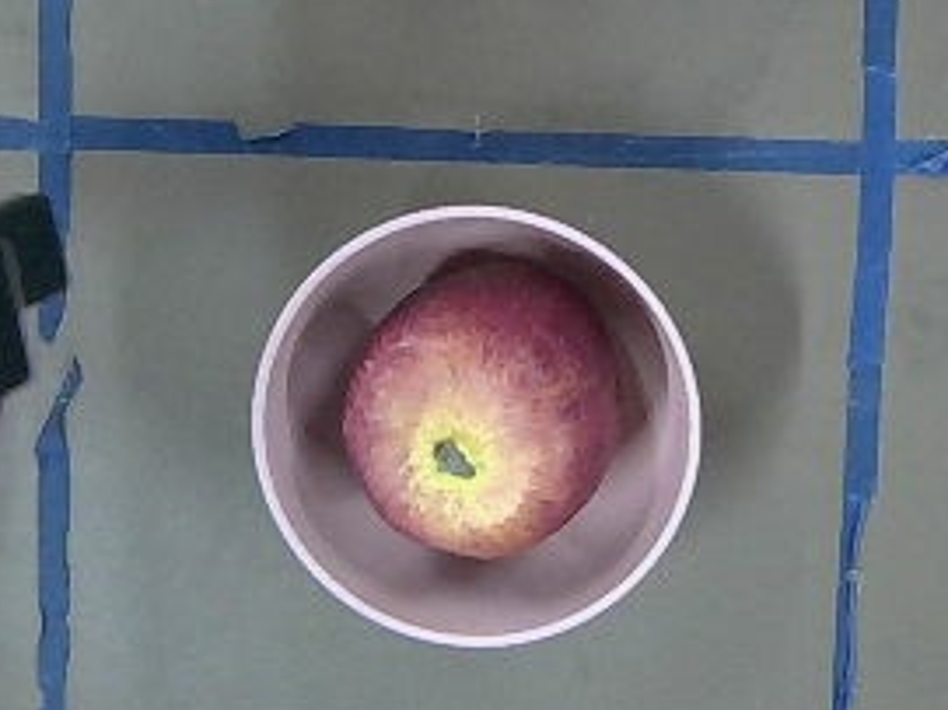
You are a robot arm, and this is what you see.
true width of the bowl at (414, 589): 11.9 centimetres
true width of the apple: 7.7 centimetres
